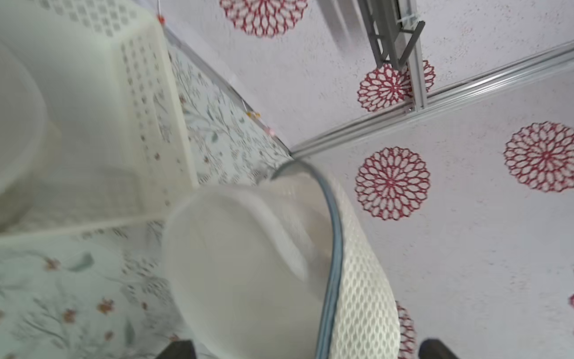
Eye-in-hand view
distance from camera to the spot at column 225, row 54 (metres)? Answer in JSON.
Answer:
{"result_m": 0.671}
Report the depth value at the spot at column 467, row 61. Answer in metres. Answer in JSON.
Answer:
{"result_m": 0.688}
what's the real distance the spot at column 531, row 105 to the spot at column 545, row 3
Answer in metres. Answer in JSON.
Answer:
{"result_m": 0.223}
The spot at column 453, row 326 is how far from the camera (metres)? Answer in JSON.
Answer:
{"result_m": 0.637}
